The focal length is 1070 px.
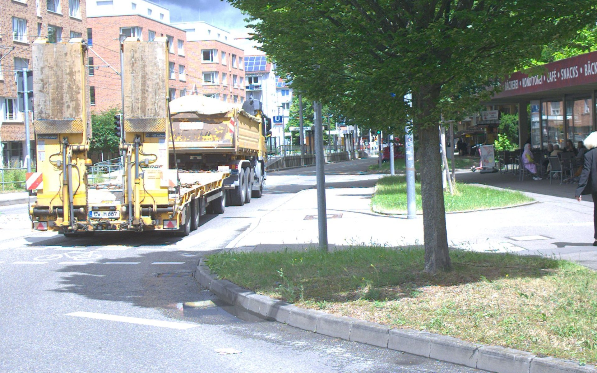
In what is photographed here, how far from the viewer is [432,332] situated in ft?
27.4

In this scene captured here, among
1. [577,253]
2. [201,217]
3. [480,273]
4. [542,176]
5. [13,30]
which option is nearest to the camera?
[480,273]

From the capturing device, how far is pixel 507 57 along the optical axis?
35.4ft

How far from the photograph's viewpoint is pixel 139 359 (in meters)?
8.47

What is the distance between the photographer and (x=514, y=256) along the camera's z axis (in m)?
13.3

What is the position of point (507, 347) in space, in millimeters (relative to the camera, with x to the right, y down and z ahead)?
(1536, 1191, 7755)

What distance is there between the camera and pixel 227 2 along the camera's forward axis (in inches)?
438

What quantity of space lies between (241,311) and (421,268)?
7.61 ft

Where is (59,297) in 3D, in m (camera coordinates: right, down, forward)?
(-2.68, 1.29, 12.06)

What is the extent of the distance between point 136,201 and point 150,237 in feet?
7.84

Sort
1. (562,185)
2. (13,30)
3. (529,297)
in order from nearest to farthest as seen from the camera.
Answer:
(529,297) → (562,185) → (13,30)

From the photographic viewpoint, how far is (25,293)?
41.0ft

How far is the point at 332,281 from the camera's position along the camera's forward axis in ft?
37.4

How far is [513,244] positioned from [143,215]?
6.01 metres

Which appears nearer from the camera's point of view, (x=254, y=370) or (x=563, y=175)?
(x=254, y=370)

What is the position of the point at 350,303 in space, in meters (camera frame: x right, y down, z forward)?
(0.51, 1.13, 10.01)

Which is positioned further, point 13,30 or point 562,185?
point 13,30

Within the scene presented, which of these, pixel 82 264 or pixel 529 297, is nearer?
pixel 529 297

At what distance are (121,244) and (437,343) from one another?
11.3 metres

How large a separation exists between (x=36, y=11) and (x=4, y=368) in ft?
229

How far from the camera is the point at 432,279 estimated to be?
10.7 metres

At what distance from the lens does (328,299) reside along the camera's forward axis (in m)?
10.3

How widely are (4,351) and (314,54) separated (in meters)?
4.32
